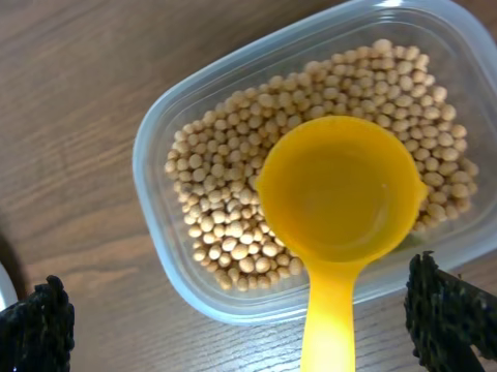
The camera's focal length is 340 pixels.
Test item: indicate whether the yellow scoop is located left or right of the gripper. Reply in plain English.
Should be right.
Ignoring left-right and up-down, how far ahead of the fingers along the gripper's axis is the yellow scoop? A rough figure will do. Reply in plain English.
73 mm forward.
